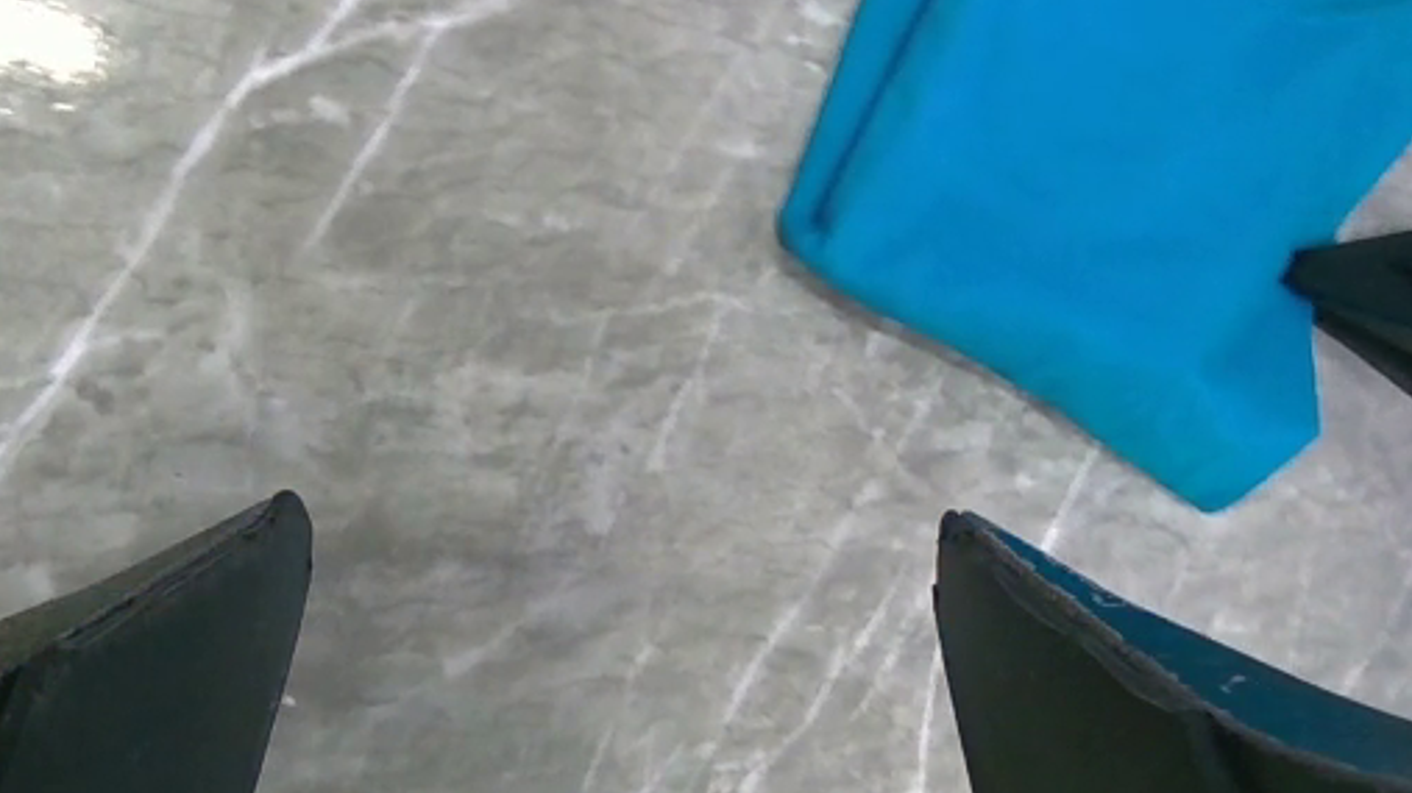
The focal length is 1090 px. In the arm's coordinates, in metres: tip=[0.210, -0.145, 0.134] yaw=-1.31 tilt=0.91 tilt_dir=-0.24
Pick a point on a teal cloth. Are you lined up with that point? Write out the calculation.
Teal cloth: pixel (1146, 45)
Spot straight below the gripper: (360, 423)
Gap right in the picture ≈ 0.256 m
Gap up in the picture ≈ 0.112 m
Picture right, in the arm's axes = (cos(yaw), sin(yaw)) = (cos(-1.31), sin(-1.31)) = (0.258, -0.966)
Picture up, in the arm's axes = (-sin(yaw), cos(yaw)) = (0.966, 0.258)
Move = gap right × picture right + gap up × picture up = 0.256 × (0.258, -0.966) + 0.112 × (0.966, 0.258) = (0.174, -0.218) m
Target = tip + move = (0.210, -0.145) + (0.174, -0.218) = (0.384, -0.363) m
Distance to move = √(0.174² + (-0.218)²) = 0.279 m
Lined up (within 0.02 m)? 0.279 ≥ 0.02, so no
